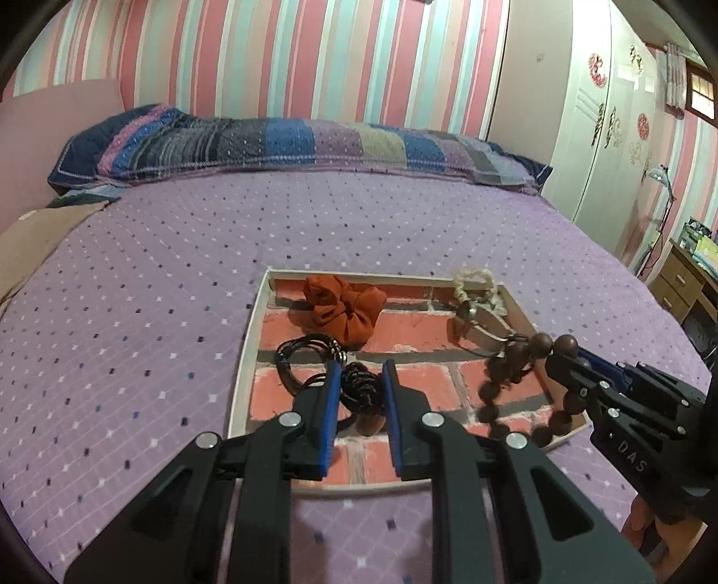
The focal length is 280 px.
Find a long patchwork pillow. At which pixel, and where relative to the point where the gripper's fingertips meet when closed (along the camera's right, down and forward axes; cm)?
(292, 144), offset (-21.5, -52.1, 65.3)

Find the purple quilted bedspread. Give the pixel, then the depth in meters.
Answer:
(359,225), 0.517 meters

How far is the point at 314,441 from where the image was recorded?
0.067 metres

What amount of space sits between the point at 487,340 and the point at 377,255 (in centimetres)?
22.1

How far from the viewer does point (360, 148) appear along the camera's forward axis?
0.845m

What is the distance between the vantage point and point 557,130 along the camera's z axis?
919 mm

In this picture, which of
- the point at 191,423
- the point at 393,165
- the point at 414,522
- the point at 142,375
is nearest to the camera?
the point at 414,522

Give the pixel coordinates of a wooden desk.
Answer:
(682, 279)

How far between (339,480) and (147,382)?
20.4 centimetres

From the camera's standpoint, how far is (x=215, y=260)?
15.02 inches

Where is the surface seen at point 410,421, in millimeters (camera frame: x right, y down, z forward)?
(15, 38, 75)

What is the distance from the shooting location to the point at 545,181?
1077mm

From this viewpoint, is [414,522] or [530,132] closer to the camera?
[414,522]

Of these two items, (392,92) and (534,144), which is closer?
(534,144)

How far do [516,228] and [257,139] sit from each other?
2.782 feet

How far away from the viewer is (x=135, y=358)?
222 millimetres

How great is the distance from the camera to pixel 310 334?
27.1 centimetres

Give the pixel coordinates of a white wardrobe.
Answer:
(597, 126)

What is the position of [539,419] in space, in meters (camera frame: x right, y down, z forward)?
(0.195, 0.134, 0.229)

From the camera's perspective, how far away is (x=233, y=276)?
0.356 meters

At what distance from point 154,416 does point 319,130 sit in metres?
0.929

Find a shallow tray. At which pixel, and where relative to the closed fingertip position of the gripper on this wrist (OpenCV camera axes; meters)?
(245, 355), offset (-0.098, 0.018, 0.091)

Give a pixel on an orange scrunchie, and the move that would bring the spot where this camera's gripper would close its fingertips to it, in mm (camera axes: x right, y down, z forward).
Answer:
(343, 310), offset (-15, -18, 158)
